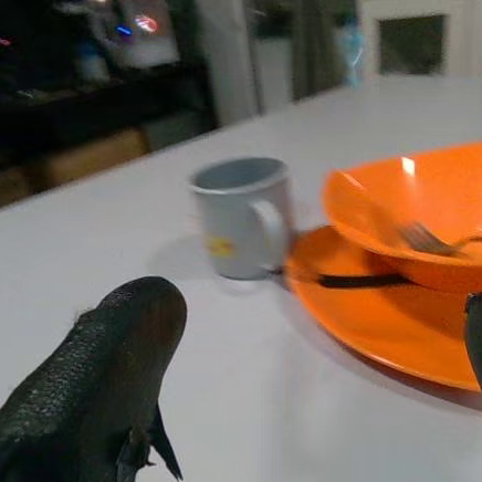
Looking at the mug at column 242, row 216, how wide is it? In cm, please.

I'd put it at 7.3cm.

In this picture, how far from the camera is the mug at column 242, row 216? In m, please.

The camera is 0.326m from the mug at column 242, row 216.

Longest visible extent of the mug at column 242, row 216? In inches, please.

Estimated 4.1in.

